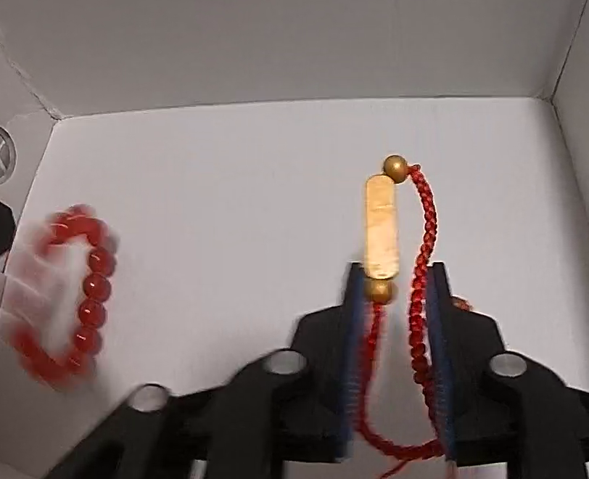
1. Can you tell how much farther the camera is from the spot at <286, 146> than from the spot at <334, 406> (cm)?
15.9
2. depth of the spot at <587, 164>
In cm, please.
17.8
3. Give me the range from the camera to the spot at <258, 29>. In cm, please.
20.3
4. How far is the spot at <574, 202> from where the picture was taken (cm)?
18.9
